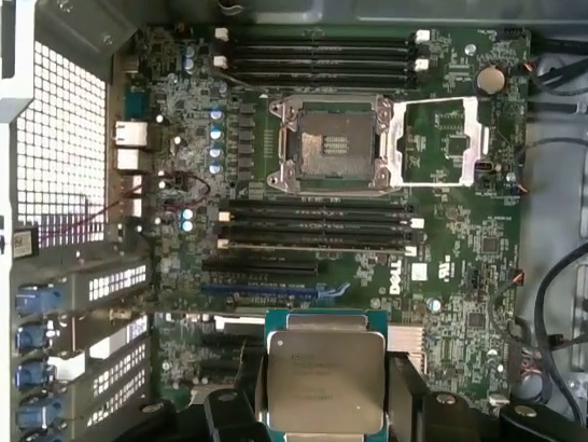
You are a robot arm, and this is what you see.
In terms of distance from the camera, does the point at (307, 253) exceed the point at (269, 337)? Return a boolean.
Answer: true
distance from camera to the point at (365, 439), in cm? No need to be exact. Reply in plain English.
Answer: In camera coordinates, the point at (365, 439) has a depth of 15cm.
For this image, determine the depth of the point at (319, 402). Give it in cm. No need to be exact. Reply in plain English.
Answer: The image puts the point at (319, 402) at a depth of 15cm.
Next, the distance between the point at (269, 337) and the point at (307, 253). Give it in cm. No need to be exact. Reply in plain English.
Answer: The 3D distance between the point at (269, 337) and the point at (307, 253) comes to 18cm.
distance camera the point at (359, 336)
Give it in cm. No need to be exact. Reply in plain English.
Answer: The z-distance from the camera to the point at (359, 336) is 15cm.
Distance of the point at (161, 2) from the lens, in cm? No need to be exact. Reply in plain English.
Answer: The camera is separated from the point at (161, 2) by 30cm.
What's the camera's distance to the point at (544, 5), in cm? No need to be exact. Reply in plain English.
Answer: The scene depth at the point at (544, 5) is 29cm.
